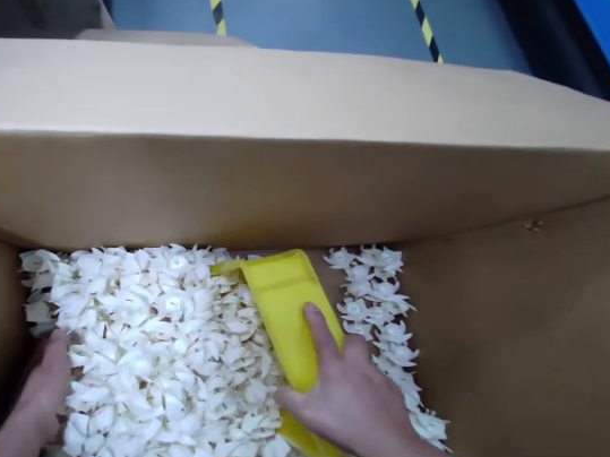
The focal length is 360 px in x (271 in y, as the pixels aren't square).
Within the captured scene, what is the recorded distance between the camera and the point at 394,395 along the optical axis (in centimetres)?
32.4

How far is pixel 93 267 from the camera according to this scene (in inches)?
14.21

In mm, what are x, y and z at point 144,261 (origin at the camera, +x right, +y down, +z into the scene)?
(-177, 50, 371)

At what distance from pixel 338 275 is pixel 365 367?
0.255 metres

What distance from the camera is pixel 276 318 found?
0.332 m

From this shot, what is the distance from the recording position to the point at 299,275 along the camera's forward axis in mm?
353

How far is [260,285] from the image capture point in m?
0.332

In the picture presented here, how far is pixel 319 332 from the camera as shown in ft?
1.097

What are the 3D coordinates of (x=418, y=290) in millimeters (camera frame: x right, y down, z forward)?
(150, 117, 561)

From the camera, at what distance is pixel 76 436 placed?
286 millimetres

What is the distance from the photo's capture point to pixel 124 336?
0.351m

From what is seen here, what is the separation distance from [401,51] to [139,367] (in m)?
1.586

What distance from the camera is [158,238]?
0.391 metres

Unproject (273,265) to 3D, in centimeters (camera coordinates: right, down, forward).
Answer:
(-3.0, 4.7, 34.1)
